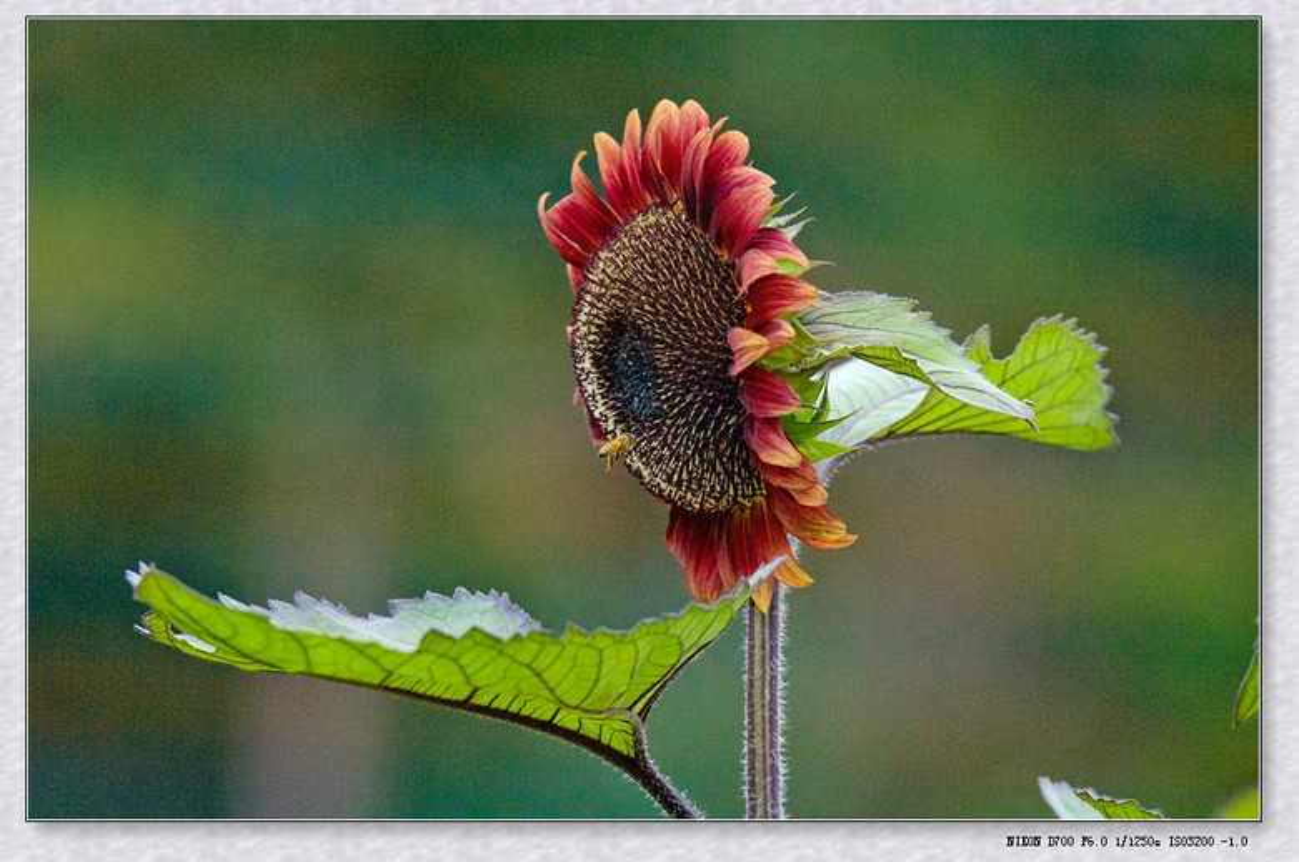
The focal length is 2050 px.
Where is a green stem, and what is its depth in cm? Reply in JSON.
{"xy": [765, 711], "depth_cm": 63.3}
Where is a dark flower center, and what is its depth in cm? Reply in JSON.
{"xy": [666, 361], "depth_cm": 65.2}
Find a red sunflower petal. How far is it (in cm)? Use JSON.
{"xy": [632, 163], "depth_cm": 66.2}
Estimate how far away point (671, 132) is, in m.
0.653
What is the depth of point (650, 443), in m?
0.667
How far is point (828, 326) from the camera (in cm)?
60.7
